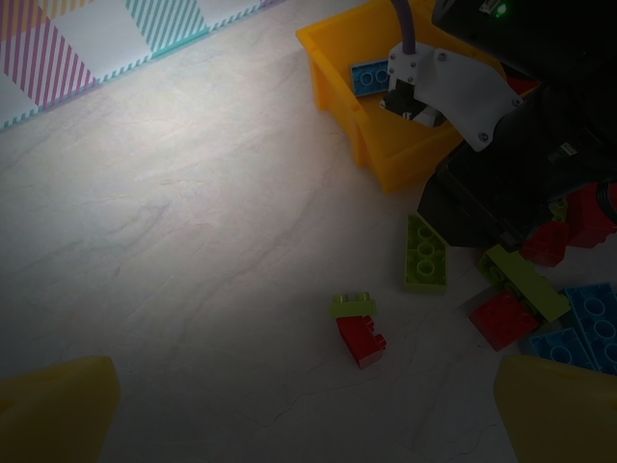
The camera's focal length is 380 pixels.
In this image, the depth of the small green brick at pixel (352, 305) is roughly 250 millimeters.
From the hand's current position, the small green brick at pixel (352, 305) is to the right.
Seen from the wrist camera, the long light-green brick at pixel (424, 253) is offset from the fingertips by 99 millimeters right.
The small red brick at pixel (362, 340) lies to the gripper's right.
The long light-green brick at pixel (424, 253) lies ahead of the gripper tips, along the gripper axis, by 203 millimeters.
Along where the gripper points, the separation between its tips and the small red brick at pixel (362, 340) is 131 millimeters.
